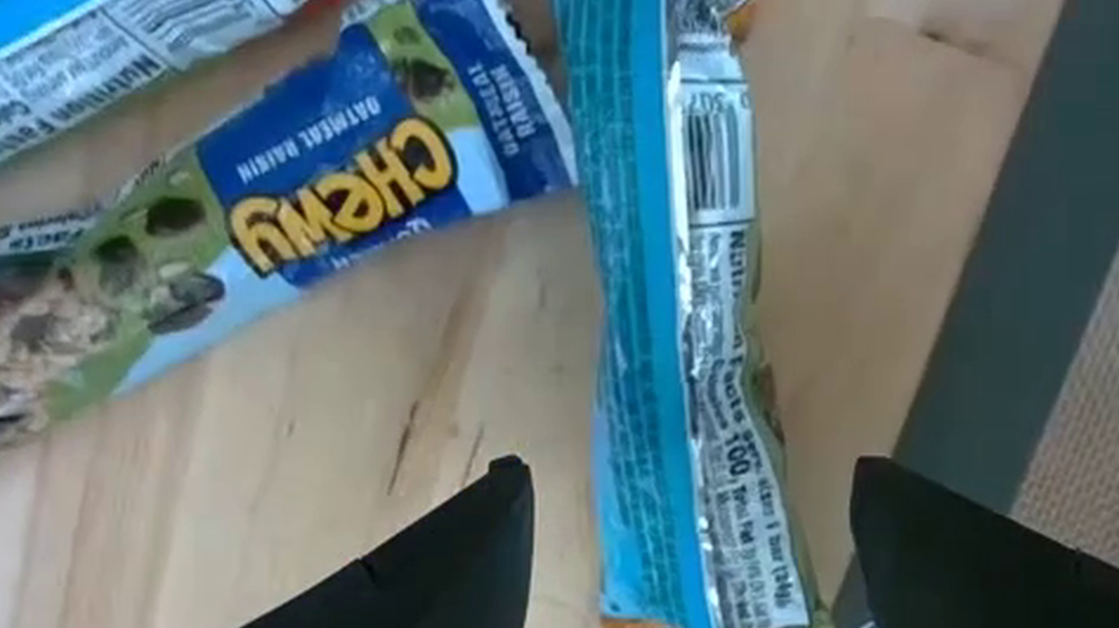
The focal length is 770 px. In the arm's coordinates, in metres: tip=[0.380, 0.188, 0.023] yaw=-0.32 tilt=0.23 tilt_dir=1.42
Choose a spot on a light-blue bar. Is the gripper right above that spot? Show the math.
Light-blue bar: at (690, 352)
Spot straight below the gripper: (710, 484)
Gap right in the picture ≈ -0.002 m
Gap up in the picture ≈ 0.020 m
Picture right, in the arm's axes = (cos(yaw), sin(yaw)) = (cos(-0.32), sin(-0.32)) = (0.949, -0.315)
Picture up, in the arm's axes = (-sin(yaw), cos(yaw)) = (0.315, 0.949)
Move = gap right × picture right + gap up × picture up = -0.002 × (0.949, -0.315) + 0.020 × (0.315, 0.949) = (0.004, 0.020) m
New position = tip + move = (0.380, 0.188) + (0.004, 0.020) = (0.384, 0.208) m
Length of the move = √(0.004² + 0.020²) = 0.02040 m
Lined up (within 0.02 m)? 0.02040 ≥ 0.02, so no
